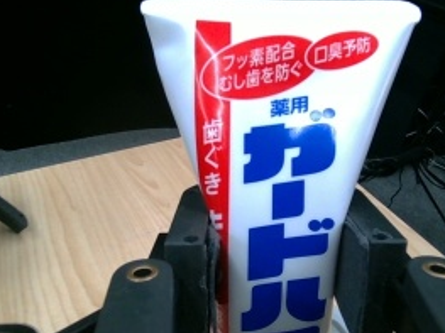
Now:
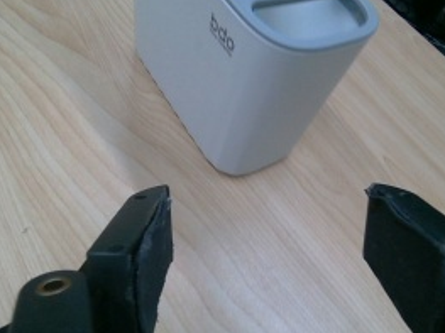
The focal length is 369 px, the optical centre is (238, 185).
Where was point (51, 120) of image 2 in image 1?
out of view
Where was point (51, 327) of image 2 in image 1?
on the gripper
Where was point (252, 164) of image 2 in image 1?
out of view
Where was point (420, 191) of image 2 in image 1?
out of view
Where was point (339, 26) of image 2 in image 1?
out of view
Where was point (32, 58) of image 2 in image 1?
out of view
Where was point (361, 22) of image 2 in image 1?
out of view
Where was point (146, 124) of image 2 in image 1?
out of view
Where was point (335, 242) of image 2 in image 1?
out of view
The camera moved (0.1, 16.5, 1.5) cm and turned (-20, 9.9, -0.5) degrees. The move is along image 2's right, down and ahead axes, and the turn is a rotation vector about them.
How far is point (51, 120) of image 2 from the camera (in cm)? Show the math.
Match in image 1: out of view, so can't triangulate
Depth by eye ~ 23.5 cm
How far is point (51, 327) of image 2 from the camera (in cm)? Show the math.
Match in image 1: it moves with the camera, so can't triangulate
Depth by eye ~ 5.5 cm
